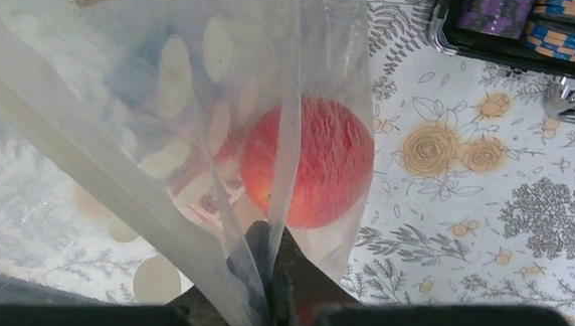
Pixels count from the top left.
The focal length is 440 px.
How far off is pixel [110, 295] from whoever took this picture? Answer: Somewhere near 0.422 meters.
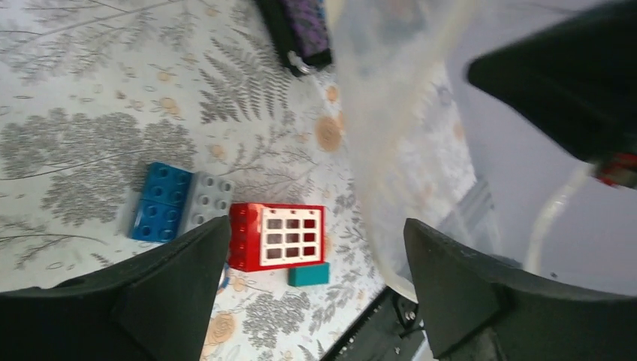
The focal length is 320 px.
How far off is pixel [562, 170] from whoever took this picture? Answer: Somewhere near 0.622 meters.
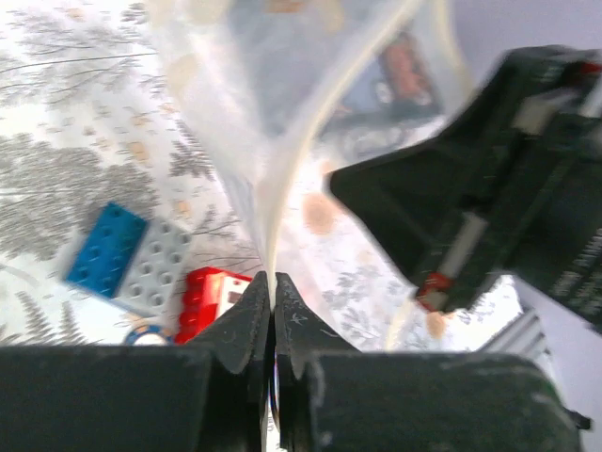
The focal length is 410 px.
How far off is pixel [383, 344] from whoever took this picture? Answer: Somewhere near 0.452 meters.
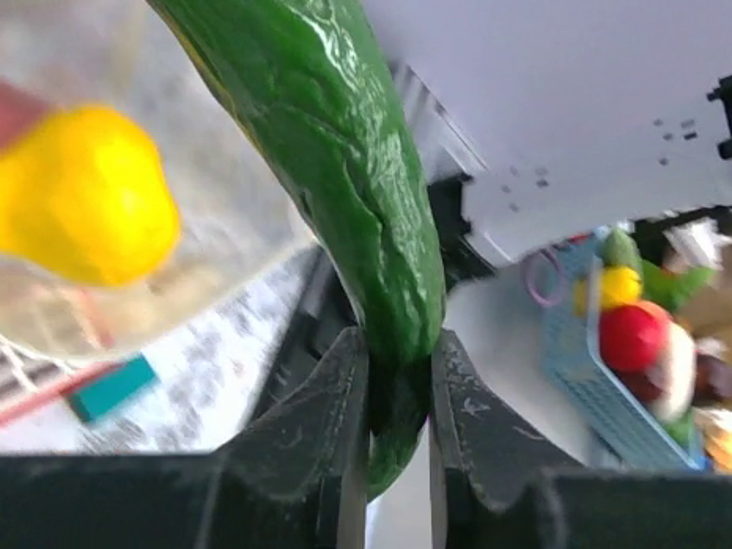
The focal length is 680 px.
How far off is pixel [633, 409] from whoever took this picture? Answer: Somewhere near 0.823 meters.
